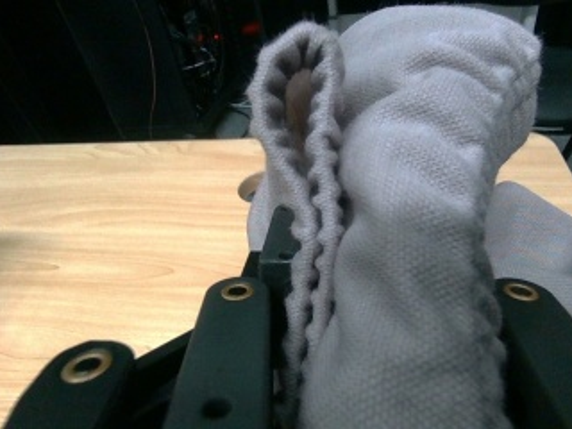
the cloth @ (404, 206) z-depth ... 0.055 m
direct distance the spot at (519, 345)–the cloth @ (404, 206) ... 0.030 m
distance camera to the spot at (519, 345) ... 0.058 m
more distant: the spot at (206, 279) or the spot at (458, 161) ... The spot at (206, 279)
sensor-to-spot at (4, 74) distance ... 1.239 m
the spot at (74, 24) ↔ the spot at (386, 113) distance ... 1.453 m
